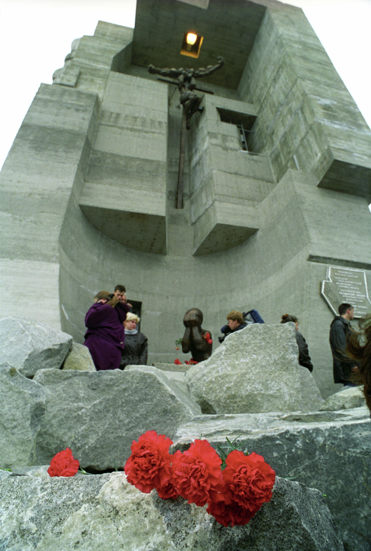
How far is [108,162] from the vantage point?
9.02 meters

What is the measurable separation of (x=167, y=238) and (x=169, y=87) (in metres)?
7.39

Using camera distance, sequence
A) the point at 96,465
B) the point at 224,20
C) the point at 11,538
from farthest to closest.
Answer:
the point at 224,20, the point at 96,465, the point at 11,538

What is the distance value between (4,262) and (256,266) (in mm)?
5377

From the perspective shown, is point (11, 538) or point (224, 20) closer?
point (11, 538)

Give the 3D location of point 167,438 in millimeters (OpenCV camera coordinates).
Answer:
(-72, 661, 1449)

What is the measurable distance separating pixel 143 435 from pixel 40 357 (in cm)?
244

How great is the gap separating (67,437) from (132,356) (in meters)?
2.49

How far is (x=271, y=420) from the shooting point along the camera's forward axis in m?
2.42

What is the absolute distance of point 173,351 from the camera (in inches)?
331

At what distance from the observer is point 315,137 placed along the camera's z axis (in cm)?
861

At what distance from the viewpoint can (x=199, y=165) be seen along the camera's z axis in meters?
11.0

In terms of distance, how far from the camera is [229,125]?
446 inches

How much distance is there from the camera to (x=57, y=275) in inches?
236

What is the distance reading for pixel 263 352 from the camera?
378 cm

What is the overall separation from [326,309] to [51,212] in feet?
17.8

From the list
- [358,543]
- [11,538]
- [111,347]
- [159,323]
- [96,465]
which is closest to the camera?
[11,538]

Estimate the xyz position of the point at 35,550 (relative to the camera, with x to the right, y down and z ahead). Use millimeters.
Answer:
(-530, 968, 1261)

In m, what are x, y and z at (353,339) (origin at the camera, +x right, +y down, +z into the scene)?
(0.69, 0.26, 1.47)

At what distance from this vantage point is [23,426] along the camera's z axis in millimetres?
2609

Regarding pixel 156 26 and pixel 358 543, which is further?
pixel 156 26

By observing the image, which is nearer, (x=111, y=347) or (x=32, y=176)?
(x=111, y=347)

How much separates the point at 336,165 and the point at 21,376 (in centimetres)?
750
